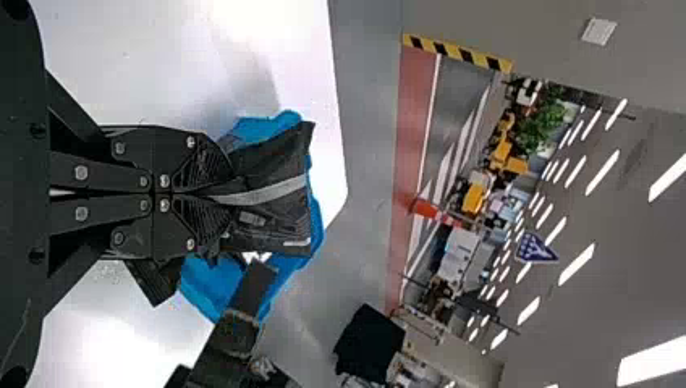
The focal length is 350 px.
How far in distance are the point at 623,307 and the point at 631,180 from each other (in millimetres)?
2147

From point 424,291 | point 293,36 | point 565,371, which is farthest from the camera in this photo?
point 424,291

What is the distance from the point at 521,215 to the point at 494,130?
2.629 meters

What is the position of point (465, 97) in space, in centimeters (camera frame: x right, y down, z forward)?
(181.3, -141.8, 520.4)

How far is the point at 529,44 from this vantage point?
2.094 meters

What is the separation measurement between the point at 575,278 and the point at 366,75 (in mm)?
4839

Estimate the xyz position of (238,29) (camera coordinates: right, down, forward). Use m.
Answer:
(-0.120, -0.186, 0.398)

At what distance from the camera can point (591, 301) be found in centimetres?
445.2

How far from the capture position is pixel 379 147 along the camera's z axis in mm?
3205

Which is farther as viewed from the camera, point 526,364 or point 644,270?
point 526,364

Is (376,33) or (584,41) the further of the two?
(376,33)

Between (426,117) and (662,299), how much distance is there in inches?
112.52

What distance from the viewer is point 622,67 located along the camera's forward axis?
6.273 feet

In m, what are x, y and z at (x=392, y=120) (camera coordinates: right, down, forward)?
(0.445, -0.660, 3.192)

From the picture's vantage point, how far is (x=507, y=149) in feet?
31.006

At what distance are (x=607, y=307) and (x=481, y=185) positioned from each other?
4.802 meters

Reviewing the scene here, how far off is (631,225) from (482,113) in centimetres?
358.4

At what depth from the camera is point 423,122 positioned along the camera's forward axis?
13.182 feet

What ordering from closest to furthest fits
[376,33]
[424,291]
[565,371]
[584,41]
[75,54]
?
[75,54] → [584,41] → [376,33] → [565,371] → [424,291]

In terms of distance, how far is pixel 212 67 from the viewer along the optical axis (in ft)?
1.280

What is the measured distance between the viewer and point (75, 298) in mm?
357

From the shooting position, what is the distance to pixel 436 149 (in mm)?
5032
